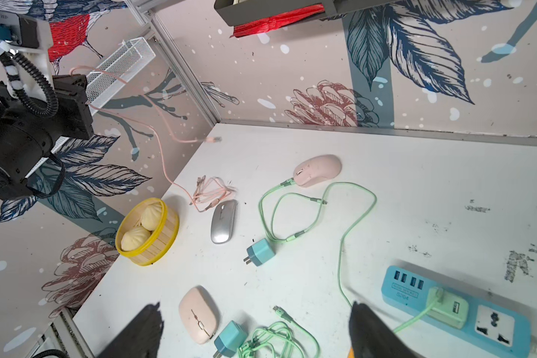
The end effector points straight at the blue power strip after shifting 30cm to the right and 21cm down.
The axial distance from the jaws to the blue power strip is 14cm.
